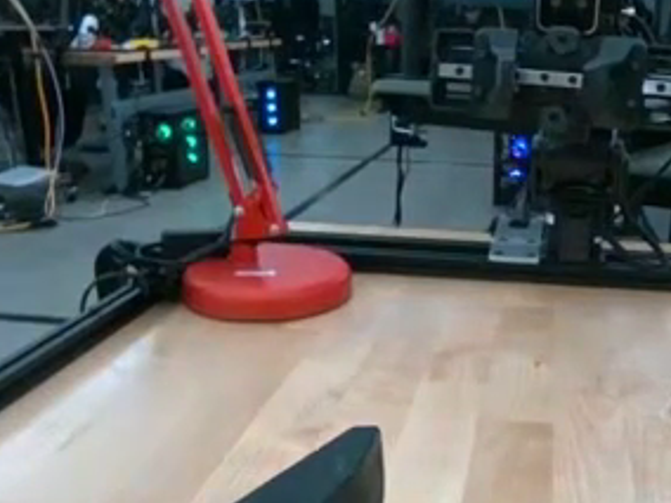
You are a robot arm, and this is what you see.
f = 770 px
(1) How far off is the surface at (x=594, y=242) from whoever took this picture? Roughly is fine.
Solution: ~73 centimetres.
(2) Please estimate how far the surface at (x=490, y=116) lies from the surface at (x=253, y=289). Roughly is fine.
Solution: ~26 centimetres.
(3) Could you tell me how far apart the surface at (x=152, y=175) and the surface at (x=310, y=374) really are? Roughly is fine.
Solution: ~459 centimetres.
